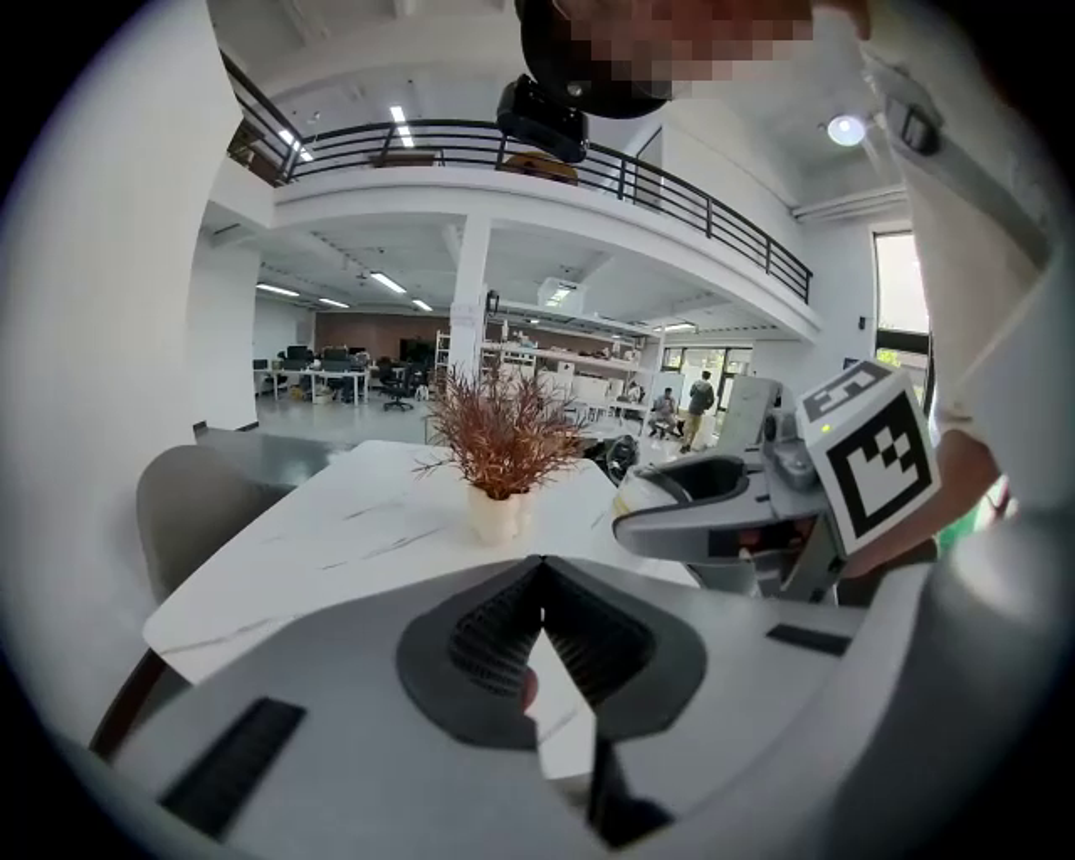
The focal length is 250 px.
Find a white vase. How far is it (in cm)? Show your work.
Position in the image: (494, 521)
Endpoints: (469, 515), (518, 515)
Size in the image = 518 - 469 = 49 px
Physical size ≈ 7.3 cm
Depth = focal length * physical size / size in the image = 250 * 7.3 / 49 = 37.2 cm
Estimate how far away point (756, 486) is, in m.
0.111
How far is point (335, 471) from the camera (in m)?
0.463
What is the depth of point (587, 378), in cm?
262.9
